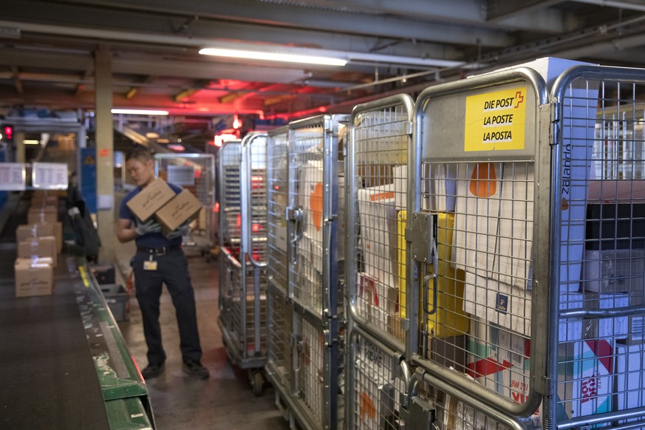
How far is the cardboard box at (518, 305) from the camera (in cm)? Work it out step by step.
Endpoints: (463, 299), (582, 321)
Actual size ≈ 35.2 cm
Apparent size = √((582 - 463)² + (321 - 299)²) = 121 px
Focal length ≈ 560 px
Distance from the camera = focal length · actual size / apparent size = 560 · 35.2 / 121 = 162.9 cm
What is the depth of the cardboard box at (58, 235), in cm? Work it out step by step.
Endpoints: (57, 221), (59, 253)
Actual size ≈ 37.7 cm
Apparent size = √((59 - 57)² + (253 - 221)²) = 32 px
Distance from the camera = focal length · actual size / apparent size = 560 · 37.7 / 32 = 659.8 cm
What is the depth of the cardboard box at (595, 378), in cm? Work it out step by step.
Endpoints: (596, 339), (592, 414)
Actual size ≈ 22.5 cm
Apparent size = √((596 - 592)² + (414 - 339)²) = 75 px
Distance from the camera = focal length · actual size / apparent size = 560 · 22.5 / 75 = 168.0 cm
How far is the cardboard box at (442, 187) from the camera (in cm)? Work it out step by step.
Endpoints: (440, 163), (440, 211)
Actual size ≈ 16.7 cm
Apparent size = 211 - 163 = 48 px
Distance from the camera = focal length · actual size / apparent size = 560 · 16.7 / 48 = 194.8 cm
